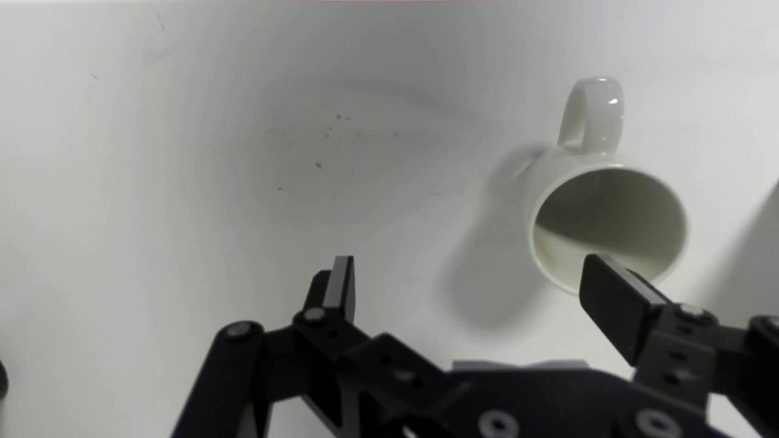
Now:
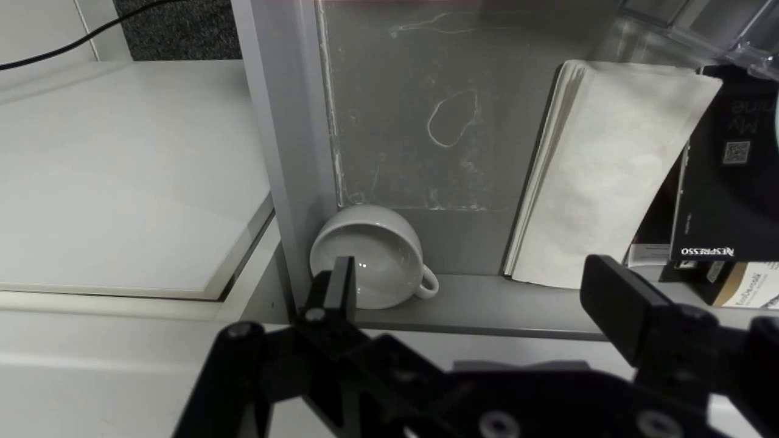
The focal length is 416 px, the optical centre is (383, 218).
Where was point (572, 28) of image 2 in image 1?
out of view
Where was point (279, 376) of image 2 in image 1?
on the gripper
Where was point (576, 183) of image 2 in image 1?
out of view
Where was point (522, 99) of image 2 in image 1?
out of view
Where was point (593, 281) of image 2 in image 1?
on the gripper
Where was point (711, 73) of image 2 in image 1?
out of view
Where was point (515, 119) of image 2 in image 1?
out of view
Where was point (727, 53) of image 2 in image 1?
out of view
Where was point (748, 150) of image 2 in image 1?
out of view
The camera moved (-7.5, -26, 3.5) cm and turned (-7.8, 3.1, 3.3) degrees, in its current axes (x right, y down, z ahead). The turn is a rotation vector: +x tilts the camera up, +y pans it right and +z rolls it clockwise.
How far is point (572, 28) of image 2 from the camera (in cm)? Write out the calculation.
In image 1: out of view, so can't triangulate
Depth by eye: about 28.8 cm
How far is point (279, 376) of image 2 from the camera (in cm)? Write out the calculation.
In image 1: it moves with the camera, so can't triangulate
Depth by eye: about 10.5 cm
